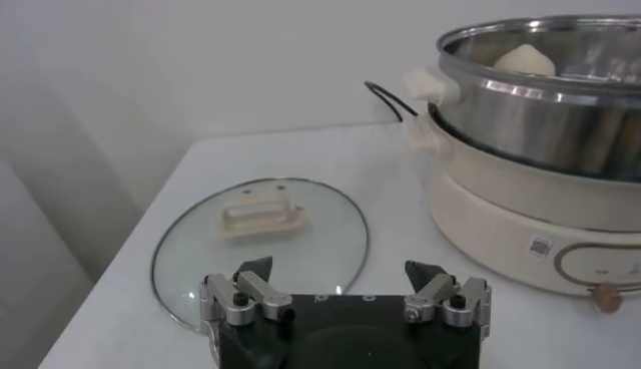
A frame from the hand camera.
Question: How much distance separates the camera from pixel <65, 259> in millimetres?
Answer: around 739 mm

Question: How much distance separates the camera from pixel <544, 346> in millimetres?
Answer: around 299 mm

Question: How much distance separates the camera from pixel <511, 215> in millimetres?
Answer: around 320 mm

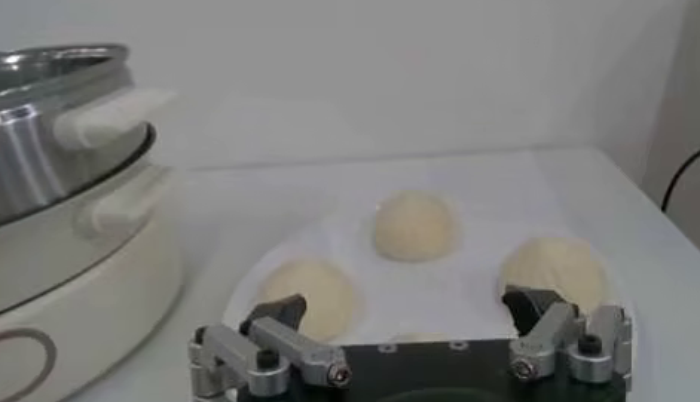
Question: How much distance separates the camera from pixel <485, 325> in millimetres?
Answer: around 383 mm

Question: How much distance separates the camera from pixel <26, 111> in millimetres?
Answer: around 321 mm

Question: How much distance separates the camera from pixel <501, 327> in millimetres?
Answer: around 379 mm

